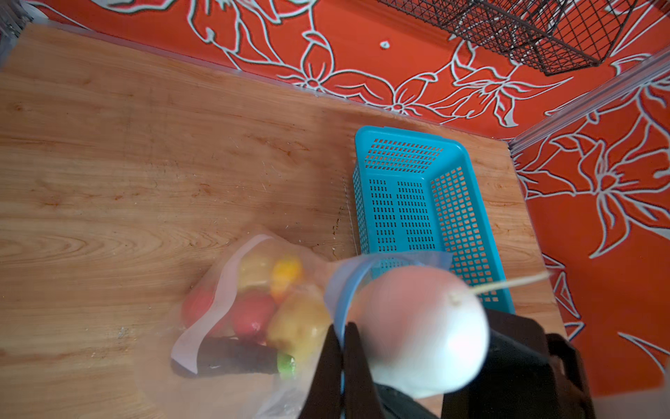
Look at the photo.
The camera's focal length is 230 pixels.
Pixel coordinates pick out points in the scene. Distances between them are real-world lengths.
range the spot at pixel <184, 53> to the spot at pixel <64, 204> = 32.5 centimetres
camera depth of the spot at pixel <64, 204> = 32.2 centimetres
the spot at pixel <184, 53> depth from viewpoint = 47.1 centimetres
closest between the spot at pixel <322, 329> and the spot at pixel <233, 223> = the spot at pixel <322, 329>
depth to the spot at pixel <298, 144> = 48.3 centimetres
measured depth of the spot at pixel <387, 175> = 53.1 centimetres
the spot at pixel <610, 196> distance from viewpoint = 57.7 centimetres
